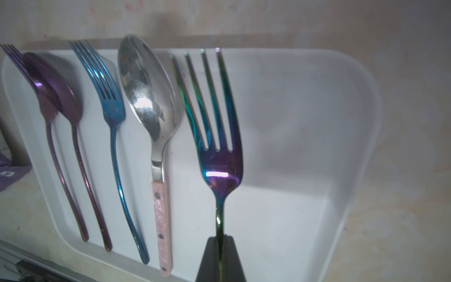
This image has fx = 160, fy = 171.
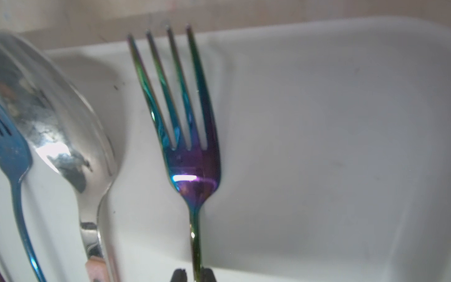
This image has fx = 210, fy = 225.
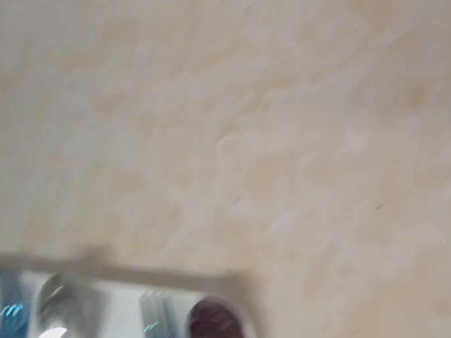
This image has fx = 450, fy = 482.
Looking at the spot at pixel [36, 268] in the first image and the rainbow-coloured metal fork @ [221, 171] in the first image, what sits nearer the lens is the rainbow-coloured metal fork @ [221, 171] in the first image.
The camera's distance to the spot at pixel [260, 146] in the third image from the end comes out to 11 cm.
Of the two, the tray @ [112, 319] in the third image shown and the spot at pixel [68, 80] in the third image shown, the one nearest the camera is the tray @ [112, 319] in the third image shown.
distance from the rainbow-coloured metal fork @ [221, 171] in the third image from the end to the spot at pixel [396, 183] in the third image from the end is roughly 11 cm
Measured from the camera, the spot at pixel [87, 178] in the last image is 38 cm away.
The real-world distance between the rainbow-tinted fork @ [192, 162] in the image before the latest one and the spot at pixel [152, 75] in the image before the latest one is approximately 3 cm.
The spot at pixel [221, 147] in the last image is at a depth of 33 cm.
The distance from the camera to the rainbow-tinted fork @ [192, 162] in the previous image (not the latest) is 8 cm.
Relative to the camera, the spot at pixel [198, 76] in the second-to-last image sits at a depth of 7 cm.
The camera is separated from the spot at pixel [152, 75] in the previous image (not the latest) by 7 cm.
